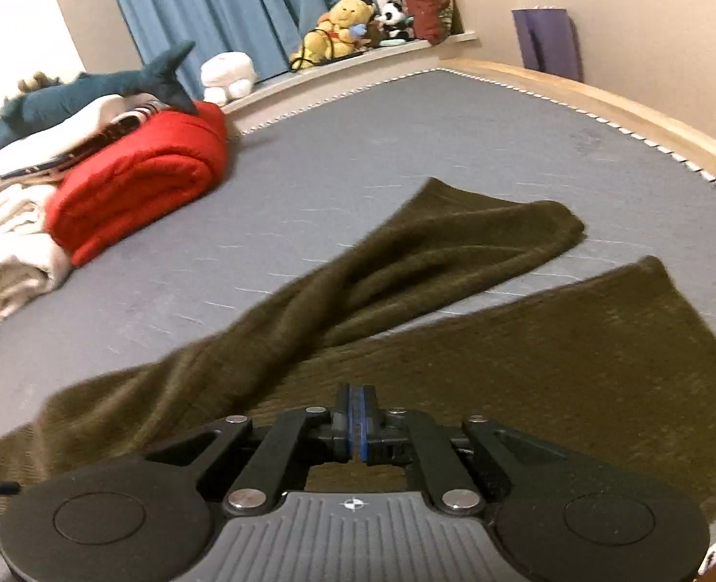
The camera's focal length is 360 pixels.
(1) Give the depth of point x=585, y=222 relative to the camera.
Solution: about 35.1cm
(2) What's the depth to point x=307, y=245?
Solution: about 50.3cm
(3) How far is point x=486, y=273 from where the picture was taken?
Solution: about 32.4cm
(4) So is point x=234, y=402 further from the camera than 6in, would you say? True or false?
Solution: true
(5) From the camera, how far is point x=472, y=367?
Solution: about 25.8cm
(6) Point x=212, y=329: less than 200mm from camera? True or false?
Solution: false
